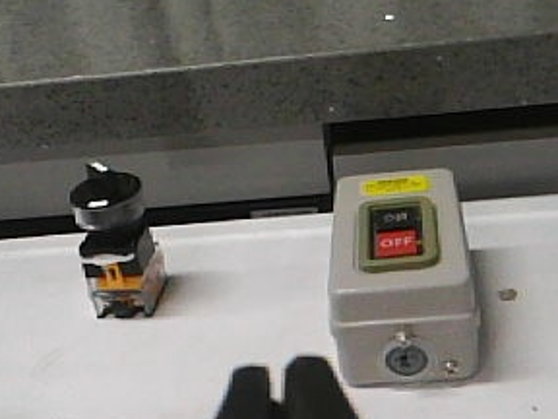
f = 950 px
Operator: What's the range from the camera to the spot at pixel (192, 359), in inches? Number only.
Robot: 17.0
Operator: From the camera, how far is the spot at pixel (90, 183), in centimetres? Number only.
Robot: 44.7
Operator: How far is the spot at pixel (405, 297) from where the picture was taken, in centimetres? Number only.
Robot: 37.3
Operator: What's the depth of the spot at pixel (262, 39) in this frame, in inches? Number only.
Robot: 20.3
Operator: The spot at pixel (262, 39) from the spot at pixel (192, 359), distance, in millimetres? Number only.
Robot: 183
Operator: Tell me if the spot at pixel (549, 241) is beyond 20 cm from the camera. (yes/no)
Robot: yes
